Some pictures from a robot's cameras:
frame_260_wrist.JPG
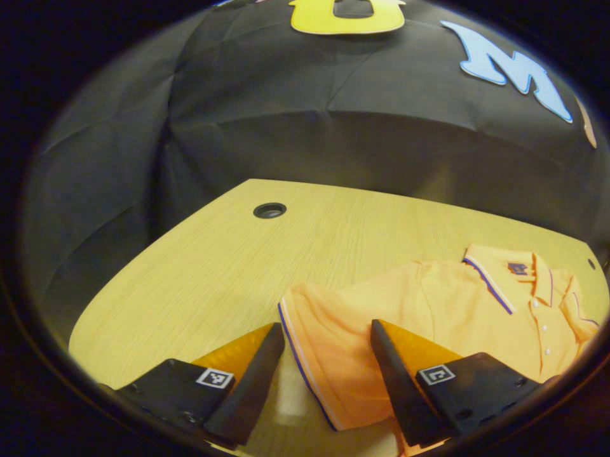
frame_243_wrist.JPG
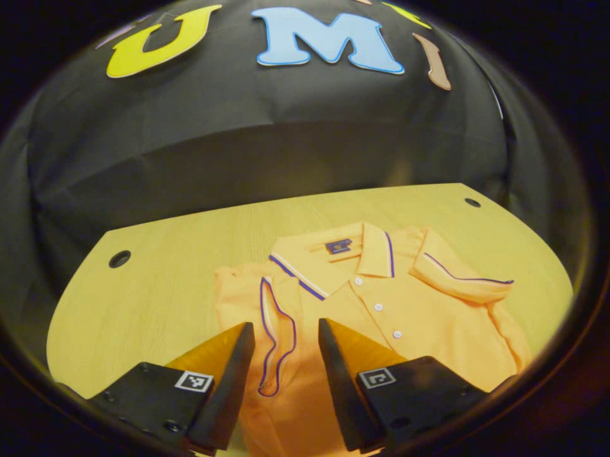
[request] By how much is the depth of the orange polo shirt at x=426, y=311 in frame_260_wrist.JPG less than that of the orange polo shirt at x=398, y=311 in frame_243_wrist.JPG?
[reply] 4.0 centimetres.
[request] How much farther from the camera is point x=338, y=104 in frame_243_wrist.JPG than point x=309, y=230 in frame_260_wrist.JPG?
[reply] 9.8 centimetres.
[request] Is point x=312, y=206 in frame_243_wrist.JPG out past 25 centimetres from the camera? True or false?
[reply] True.
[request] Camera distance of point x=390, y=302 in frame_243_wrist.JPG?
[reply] 19.8 centimetres.
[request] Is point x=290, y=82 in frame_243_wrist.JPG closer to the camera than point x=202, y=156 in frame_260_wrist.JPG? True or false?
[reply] True.
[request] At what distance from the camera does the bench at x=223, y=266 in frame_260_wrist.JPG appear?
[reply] 22.5 centimetres.
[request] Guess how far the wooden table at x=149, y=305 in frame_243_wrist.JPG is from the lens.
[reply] 19.0 centimetres.
